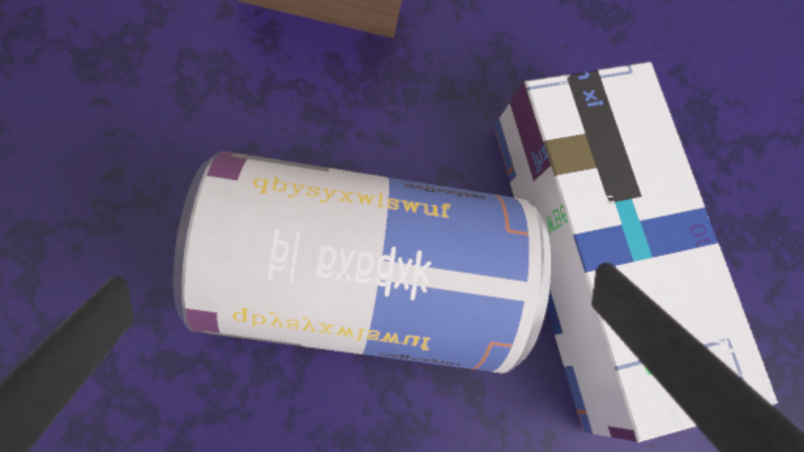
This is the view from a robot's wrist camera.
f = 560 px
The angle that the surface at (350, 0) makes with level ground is 90 deg.
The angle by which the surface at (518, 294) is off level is 16 deg.
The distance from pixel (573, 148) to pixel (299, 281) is 12.1 centimeters.
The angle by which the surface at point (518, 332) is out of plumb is 51 deg.
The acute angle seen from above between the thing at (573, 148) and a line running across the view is 77 deg.
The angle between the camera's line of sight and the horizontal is 72 deg.
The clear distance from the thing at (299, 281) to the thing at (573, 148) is 1.2 centimeters.
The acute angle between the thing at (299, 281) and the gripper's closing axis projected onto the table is 9 deg.
